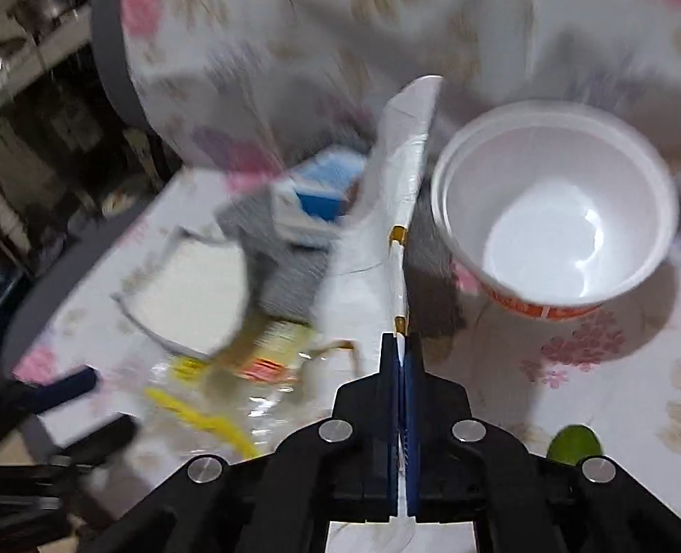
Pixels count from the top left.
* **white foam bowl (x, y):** 557,210
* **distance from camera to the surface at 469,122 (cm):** 28
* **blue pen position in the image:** not in view
